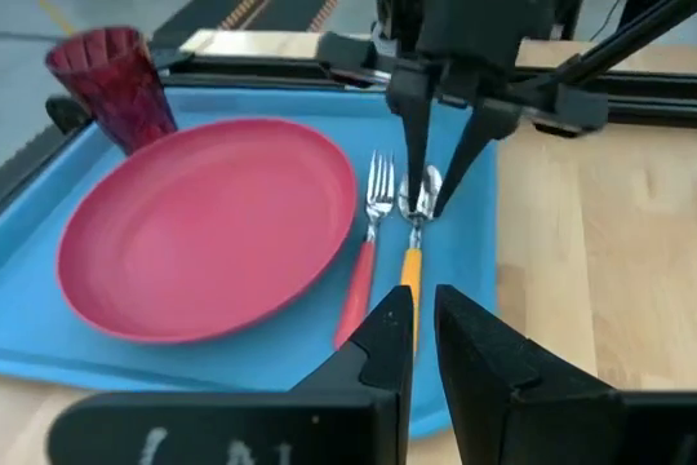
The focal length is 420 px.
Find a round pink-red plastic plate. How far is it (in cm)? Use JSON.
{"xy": [207, 231], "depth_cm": 37.8}
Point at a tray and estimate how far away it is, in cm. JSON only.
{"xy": [32, 342], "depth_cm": 32.4}
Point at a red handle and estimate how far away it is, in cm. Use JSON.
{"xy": [356, 305], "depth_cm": 31.6}
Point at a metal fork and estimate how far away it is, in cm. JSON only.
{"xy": [382, 165], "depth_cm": 41.7}
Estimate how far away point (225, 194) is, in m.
0.406
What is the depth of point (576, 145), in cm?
42.6
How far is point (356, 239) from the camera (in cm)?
36.6
